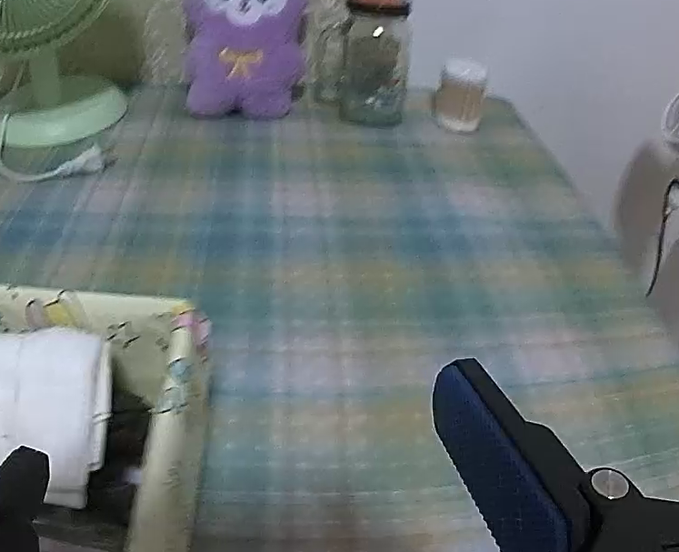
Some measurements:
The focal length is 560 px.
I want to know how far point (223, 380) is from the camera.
13.2 in
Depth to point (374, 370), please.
14.0 in
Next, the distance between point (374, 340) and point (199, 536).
6.8 in
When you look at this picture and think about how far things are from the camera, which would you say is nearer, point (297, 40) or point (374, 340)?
point (374, 340)
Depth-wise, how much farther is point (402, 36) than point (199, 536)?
12.3 in
